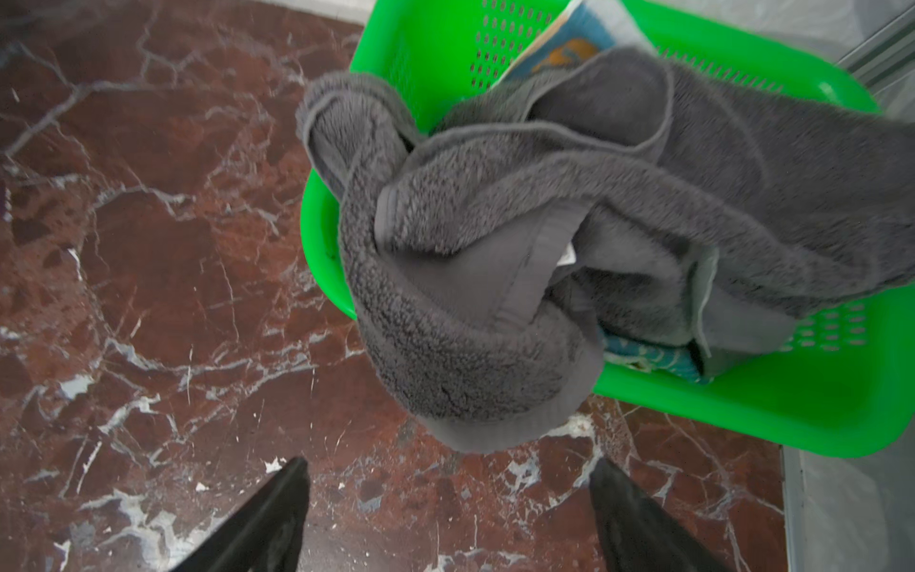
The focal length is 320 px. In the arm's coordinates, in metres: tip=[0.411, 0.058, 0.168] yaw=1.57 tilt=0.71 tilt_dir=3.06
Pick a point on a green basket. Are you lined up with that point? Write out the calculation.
Green basket: pixel (824, 398)
Spot straight below the gripper: (434, 437)
Offset right in the picture ≈ 0.244 m
Offset up in the picture ≈ 0.011 m
Picture right, in the arm's axes = (cos(yaw), sin(yaw)) = (cos(1.57), sin(1.57)) = (0.001, 1.000)
Picture up, in the arm's axes = (-sin(yaw), cos(yaw)) = (-1.000, 0.001)
Move = offset right × picture right + offset up × picture up = 0.244 × (0.001, 1.000) + 0.011 × (-1.000, 0.001) = (-0.011, 0.244) m
Target = tip + move = (0.411, 0.058) + (-0.011, 0.244) = (0.400, 0.302) m
Length of the move = √((-0.011)² + 0.244²) = 0.244 m
Lined up (within 0.02 m)? 0.244 ≥ 0.02, so no
